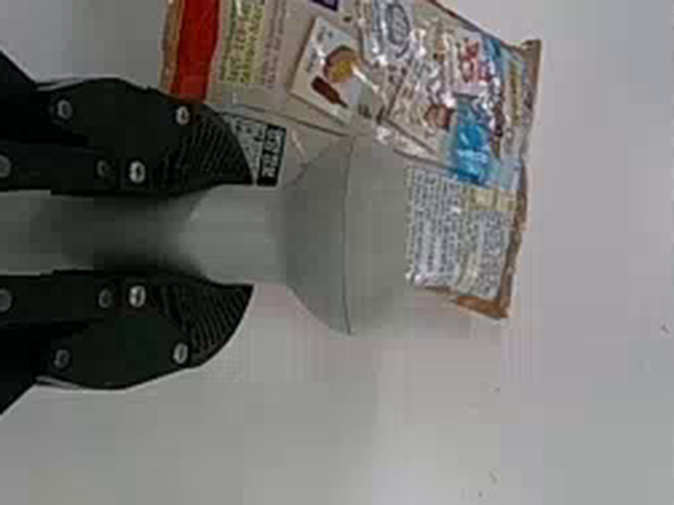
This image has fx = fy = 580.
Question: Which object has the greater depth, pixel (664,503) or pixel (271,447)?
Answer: Pixel (664,503), by depth.

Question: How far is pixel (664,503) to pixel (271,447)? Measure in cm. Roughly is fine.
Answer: Roughly 33 cm.

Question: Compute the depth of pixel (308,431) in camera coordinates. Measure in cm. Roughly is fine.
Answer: Depth: 30 cm.

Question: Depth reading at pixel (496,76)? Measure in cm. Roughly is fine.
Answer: About 31 cm from the camera.

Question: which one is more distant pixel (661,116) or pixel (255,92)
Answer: Pixel (661,116) lies farther out.

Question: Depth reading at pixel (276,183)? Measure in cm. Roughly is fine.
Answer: About 25 cm.

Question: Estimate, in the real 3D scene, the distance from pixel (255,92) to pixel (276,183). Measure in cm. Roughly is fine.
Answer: Approximately 4 cm.

